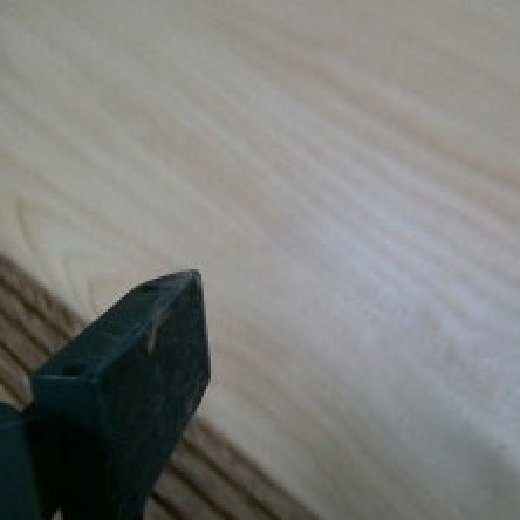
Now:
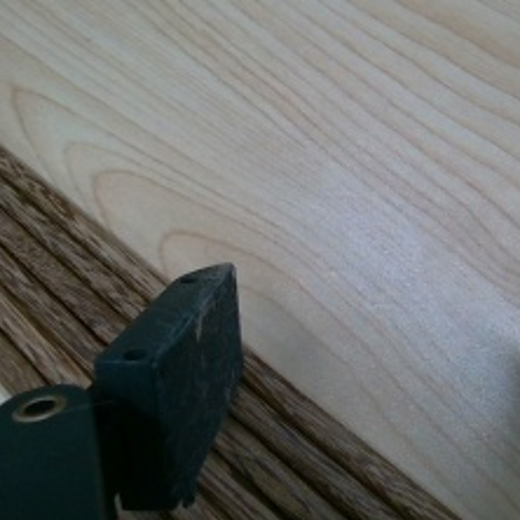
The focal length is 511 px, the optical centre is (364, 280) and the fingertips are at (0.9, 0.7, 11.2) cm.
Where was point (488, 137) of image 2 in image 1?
[433, 233]
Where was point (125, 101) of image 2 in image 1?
[116, 212]
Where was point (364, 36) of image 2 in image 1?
[324, 142]
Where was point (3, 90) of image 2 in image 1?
[10, 206]
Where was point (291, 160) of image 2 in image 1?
[261, 262]
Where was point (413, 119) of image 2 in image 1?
[368, 220]
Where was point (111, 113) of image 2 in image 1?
[104, 224]
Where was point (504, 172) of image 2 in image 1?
[447, 266]
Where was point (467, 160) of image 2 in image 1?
[414, 257]
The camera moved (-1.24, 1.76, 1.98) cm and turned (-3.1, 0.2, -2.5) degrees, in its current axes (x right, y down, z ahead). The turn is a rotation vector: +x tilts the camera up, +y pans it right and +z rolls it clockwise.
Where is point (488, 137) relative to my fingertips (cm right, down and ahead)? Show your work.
Match in image 1: (433, 233)
Lens distortion: small
Without the rotation = (433, 233) rotated by (3.1, -0.2, 2.5) degrees = (434, 208)
Parallax in y = 208 - 137 = 71 px
Pixels from centre = 208 - 280 = -72 px
Depth = (focal length · move down - pixels from centre · move ahead) / parallax = (511 · 1.76 - (-72) · 1.98) / 71 = (899.36 - (-142.56)) / 71 = 1041.92 / 71 = 14.7 cm
Right of the camera = (x - centre x) · depth / focal length = (488 - 364) · 14.7 / 511 = 3.6 cm
Down from the camera = (y - centre y) · depth / focal length = (137 - 280) · 14.7 / 511 = -4.1 cm
Offset = (right, down, depth) - fingertips = (3.6, -4.1, 14.7) - (0.9, 0.7, 11.2) = (2.7, -4.8, 3.5) cm
If I closed now, would that point be between the fingertips? no
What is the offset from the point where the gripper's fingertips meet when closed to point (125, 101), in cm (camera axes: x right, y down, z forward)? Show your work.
Match in image 1: (116, 212)
Lens distortion: small
Without the rotation = (116, 212) rotated by (3.1, -0.2, 2.5) degrees = (115, 173)
Parallax in y = 173 - 101 = 72 px
Pixels from centre = 173 - 280 = -107 px
Depth = (focal length · move down - pixels from centre · move ahead) / parallax = (511 · 1.76 - (-107) · 1.98) / 72 = (899.36 - (-211.86)) / 72 = 1111.22 / 72 = 15.4 cm
Right of the camera = (x - centre x) · depth / focal length = (125 - 364) · 15.4 / 511 = -7.2 cm
Down from the camera = (y - centre y) · depth / focal length = (101 - 280) · 15.4 / 511 = -5.4 cm
Offset = (right, down, depth) - fingertips = (-7.2, -5.4, 15.4) - (0.9, 0.7, 11.2) = (-8.1, -6.1, 4.2) cm
If I closed now, would that point be between the fingertips? no
